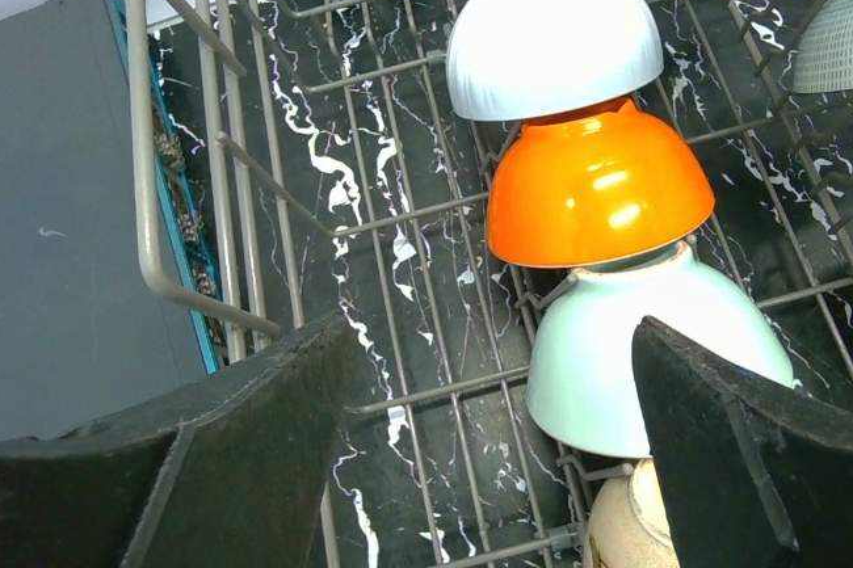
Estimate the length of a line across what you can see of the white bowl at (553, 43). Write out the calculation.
True span ~ 10.3 cm
Edge pixels: (447, 59), (648, 9)
Span in pixels = sqrt((648 - 447)**2 + (59 - 9)**2) = 207 px
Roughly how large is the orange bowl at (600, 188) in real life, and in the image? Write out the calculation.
True span ~ 10.3 cm
Edge pixels: (487, 211), (696, 159)
Span in pixels = sqrt((696 - 487)**2 + (211 - 159)**2) = 215 px
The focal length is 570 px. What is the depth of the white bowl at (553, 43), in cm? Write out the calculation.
Distance = focal length * true span / span in pixels = 570 * 10.3 / 207 = 28.4 cm
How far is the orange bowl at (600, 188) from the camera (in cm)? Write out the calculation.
Distance = focal length * true span / span in pixels = 570 * 10.3 / 215 = 27.3 cm
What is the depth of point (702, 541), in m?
0.100
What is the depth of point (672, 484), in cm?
11.7
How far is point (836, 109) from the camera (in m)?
0.391
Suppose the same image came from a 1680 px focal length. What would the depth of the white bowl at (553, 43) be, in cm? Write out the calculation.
Distance = focal length * true span / span in pixels = 1680 * 10.3 / 207 = 83.6 cm
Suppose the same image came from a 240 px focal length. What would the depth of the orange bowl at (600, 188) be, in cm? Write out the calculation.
Distance = focal length * true span / span in pixels = 240 * 10.3 / 215 = 11.5 cm
